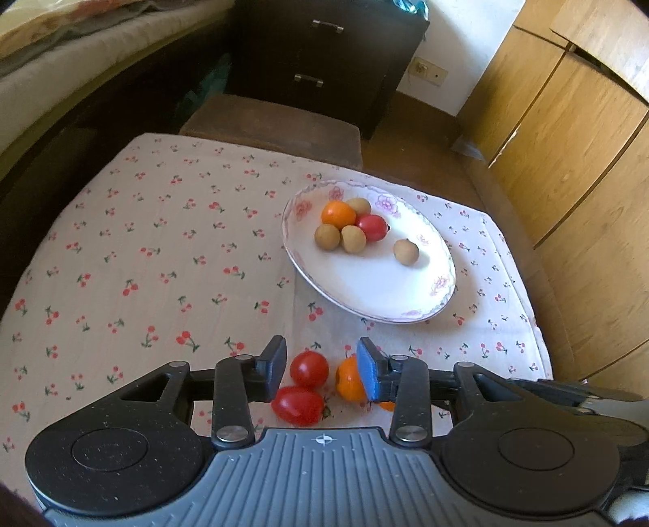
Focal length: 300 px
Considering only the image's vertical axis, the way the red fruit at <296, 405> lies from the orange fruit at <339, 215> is down.
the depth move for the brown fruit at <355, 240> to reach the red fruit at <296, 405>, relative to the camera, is closer
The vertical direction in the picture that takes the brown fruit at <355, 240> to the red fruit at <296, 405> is down.
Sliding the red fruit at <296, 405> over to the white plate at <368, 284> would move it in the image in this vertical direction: up.
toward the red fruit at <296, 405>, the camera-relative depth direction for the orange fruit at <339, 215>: closer
